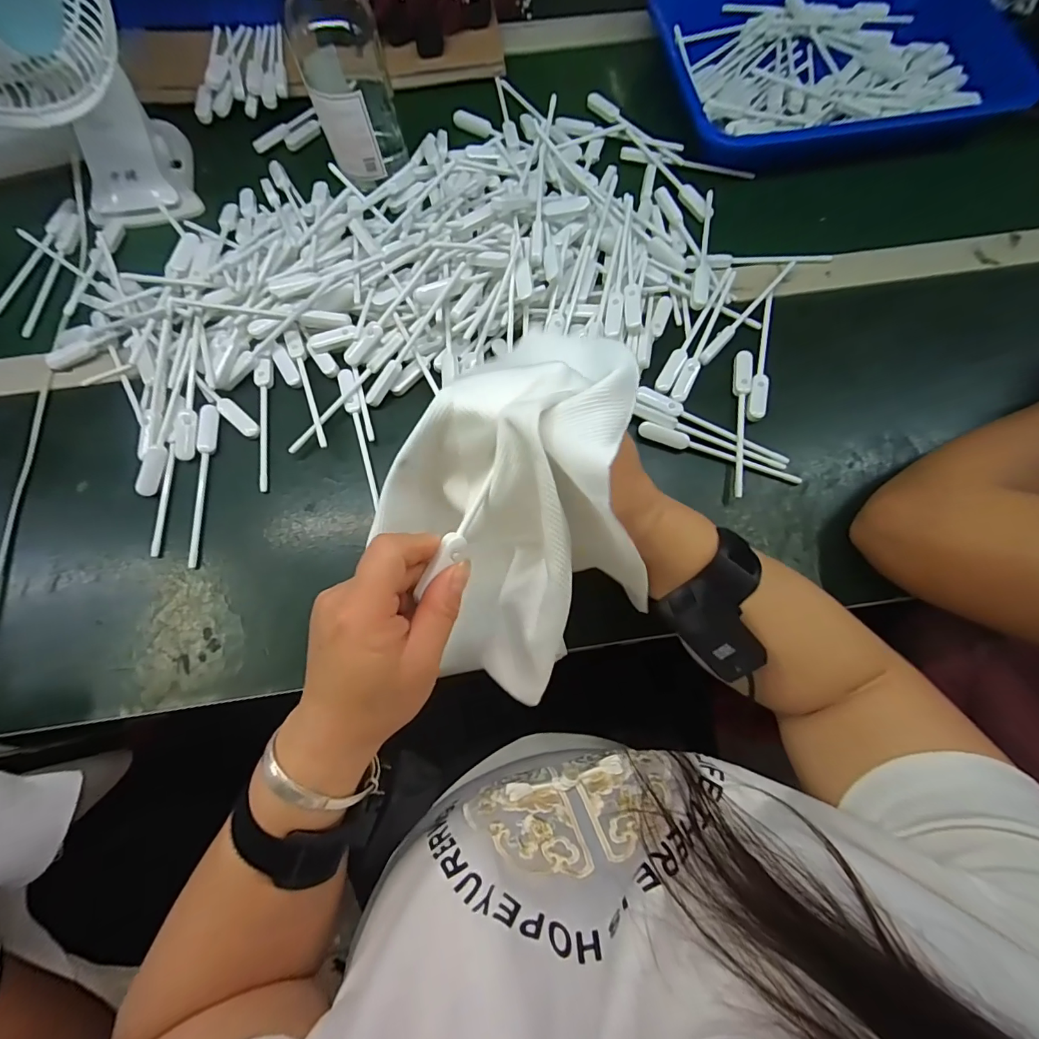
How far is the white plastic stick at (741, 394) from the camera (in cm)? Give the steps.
Endpoints: (741, 351), (741, 497)
Physical size ≈ 12.7 cm
Size in the image = 497 - 351 = 146 px
Focal length ≈ 450 px
Distance = focal length * physical size / size in the image = 450 * 12.7 / 146 = 39.1 cm
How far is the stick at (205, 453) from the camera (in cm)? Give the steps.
Endpoints: (210, 404), (195, 568)
Physical size ≈ 13.9 cm
Size in the image = sqrt((210 - 195)^2 + (568 - 404)^2) = 165 px
Distance = focal length * physical size / size in the image = 450 * 13.9 / 165 = 37.9 cm
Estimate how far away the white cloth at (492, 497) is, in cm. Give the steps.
Endpoints: (530, 333), (530, 706)
Physical size ≈ 22.6 cm
Size in the image = 706 - 333 = 373 px
Distance = focal length * physical size / size in the image = 450 * 22.6 / 373 = 27.3 cm
